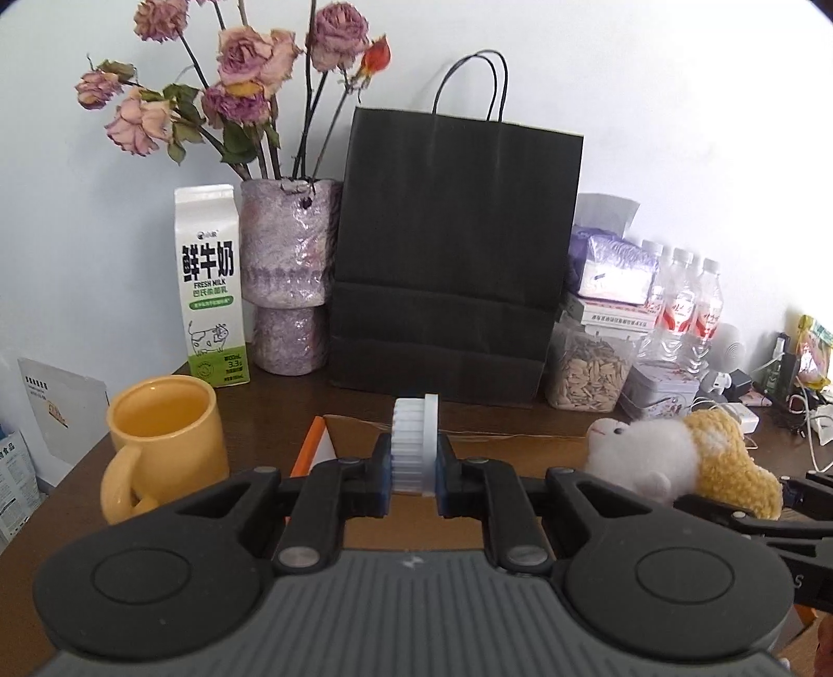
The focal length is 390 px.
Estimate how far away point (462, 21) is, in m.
0.382
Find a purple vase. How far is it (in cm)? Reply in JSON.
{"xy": [289, 281], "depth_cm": 41.2}
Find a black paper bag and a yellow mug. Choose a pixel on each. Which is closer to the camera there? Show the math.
Black paper bag: at (453, 261), depth: about 40.9 cm
Yellow mug: at (161, 443), depth: about 21.7 cm
Compare the depths: 21.7 < 40.9
Closer to the camera: yellow mug
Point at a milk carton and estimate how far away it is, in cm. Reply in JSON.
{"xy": [211, 287], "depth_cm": 37.4}
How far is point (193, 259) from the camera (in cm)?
35.2
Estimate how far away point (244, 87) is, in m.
0.260
